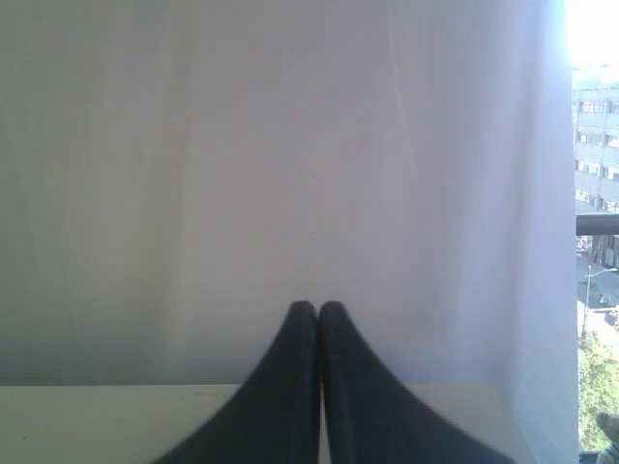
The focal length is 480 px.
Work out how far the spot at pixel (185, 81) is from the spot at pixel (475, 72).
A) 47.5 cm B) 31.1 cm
A) 47.5 cm
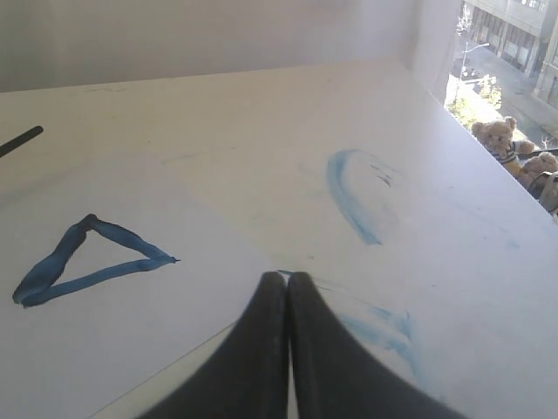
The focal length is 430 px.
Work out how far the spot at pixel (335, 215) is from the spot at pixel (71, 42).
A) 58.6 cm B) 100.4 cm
A) 58.6 cm
